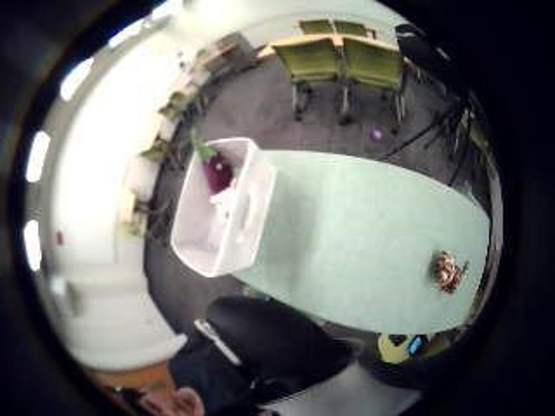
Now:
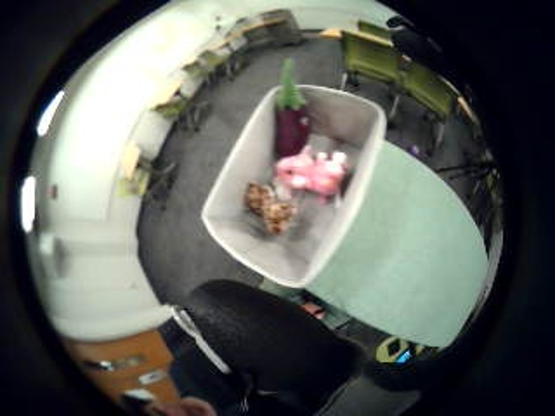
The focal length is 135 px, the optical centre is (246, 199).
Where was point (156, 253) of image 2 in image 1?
[165, 287]
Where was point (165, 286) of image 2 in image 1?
[178, 317]
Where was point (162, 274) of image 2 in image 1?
[173, 306]
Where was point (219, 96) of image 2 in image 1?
[195, 133]
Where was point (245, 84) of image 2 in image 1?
[215, 117]
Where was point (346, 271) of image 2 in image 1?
[276, 268]
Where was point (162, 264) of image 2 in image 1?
[171, 296]
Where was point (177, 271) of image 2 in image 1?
[186, 300]
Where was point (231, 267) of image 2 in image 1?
[229, 287]
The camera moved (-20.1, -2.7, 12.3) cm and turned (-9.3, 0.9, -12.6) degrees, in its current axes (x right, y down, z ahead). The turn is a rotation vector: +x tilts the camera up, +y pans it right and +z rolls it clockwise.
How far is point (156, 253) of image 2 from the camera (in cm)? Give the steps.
In image 1: (165, 287)
Lens distortion: too large to triangulate
Depth by eye ≈ 177.9 cm
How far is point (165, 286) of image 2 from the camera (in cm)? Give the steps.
In image 1: (178, 317)
Lens distortion: too large to triangulate
Depth by eye ≈ 160.3 cm
